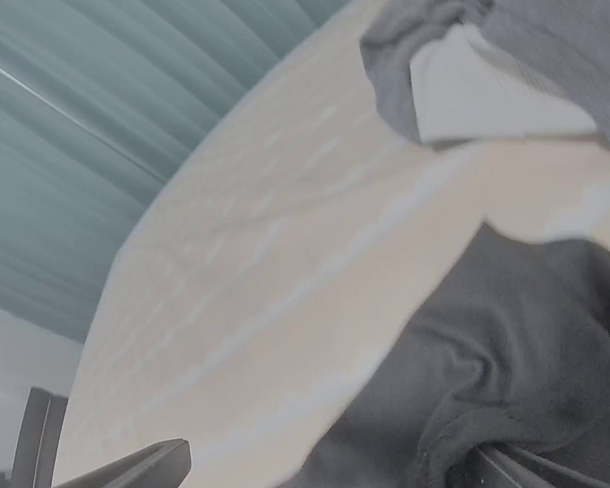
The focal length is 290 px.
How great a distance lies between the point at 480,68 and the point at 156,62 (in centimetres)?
138.5

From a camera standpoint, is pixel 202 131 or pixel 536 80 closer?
pixel 536 80

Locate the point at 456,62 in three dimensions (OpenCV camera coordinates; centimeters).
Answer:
(8.9, -11.3, 15.2)

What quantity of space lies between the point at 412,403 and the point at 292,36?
55.62 inches

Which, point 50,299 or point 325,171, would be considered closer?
point 325,171

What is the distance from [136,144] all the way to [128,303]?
3.224 ft

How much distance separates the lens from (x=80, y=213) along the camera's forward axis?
1387 millimetres

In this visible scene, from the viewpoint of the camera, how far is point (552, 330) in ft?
0.242

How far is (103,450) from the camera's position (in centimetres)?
33.0

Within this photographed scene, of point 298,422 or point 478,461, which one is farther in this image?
point 298,422

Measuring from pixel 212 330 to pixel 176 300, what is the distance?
146 mm

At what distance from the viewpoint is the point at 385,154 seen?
0.219 metres

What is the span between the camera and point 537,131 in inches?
5.14

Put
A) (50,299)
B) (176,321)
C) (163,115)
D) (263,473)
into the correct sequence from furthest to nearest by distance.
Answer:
(50,299)
(163,115)
(176,321)
(263,473)

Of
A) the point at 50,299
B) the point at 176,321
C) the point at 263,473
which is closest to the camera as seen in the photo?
the point at 263,473

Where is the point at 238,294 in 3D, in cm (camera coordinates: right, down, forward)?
(-6.2, 4.6, 26.3)

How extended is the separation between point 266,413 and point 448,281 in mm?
134

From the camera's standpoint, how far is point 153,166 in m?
1.352

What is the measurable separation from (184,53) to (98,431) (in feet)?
4.421

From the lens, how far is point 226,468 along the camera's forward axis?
0.517 feet

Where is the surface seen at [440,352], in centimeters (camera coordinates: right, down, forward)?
(5.3, 4.1, 10.0)

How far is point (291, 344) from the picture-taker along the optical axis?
7.09 inches

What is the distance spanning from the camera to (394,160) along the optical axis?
20.6cm
